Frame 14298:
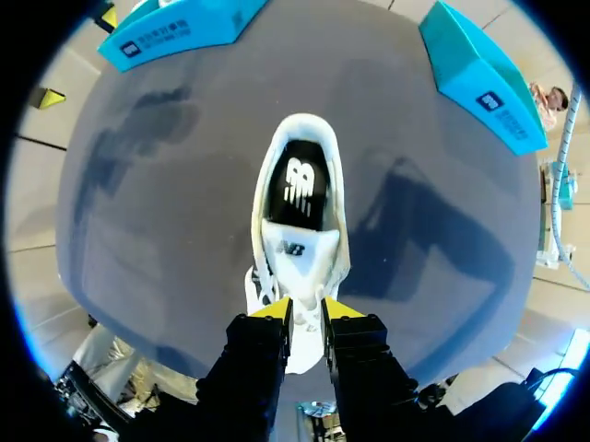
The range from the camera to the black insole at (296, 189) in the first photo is 19.9 centimetres.
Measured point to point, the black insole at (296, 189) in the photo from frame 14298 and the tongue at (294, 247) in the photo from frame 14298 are 7.7 centimetres apart.
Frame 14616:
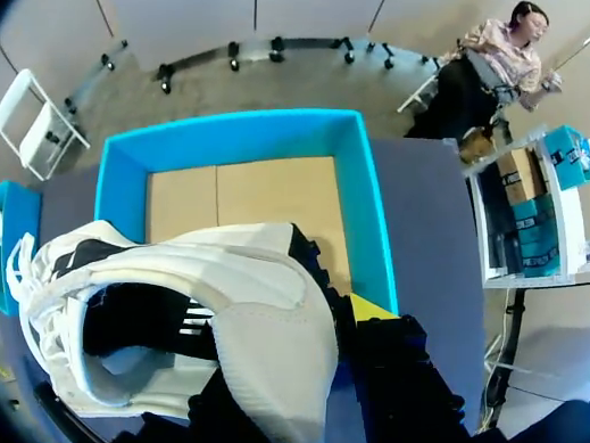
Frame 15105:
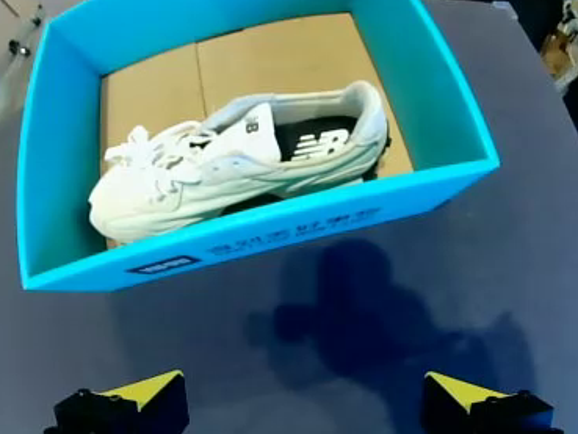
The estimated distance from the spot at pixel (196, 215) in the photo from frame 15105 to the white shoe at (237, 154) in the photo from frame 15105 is 7.6 centimetres.
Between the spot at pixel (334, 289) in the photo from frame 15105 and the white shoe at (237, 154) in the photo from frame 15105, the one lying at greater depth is the spot at pixel (334, 289) in the photo from frame 15105.
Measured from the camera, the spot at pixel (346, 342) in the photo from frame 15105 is 31.0 centimetres away.
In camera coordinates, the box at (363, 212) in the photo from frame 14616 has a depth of 31.1 centimetres.
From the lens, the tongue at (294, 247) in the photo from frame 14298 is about 14.3 centimetres away.
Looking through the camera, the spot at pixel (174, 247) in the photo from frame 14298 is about 23.0 centimetres away.
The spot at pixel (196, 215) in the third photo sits 27.2 centimetres from the camera.
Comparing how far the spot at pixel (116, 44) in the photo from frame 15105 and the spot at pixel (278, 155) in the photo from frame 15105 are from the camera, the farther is the spot at pixel (116, 44) in the photo from frame 15105.
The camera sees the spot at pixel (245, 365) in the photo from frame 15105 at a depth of 30.8 centimetres.
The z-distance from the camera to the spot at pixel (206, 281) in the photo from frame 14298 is 23.6 centimetres.
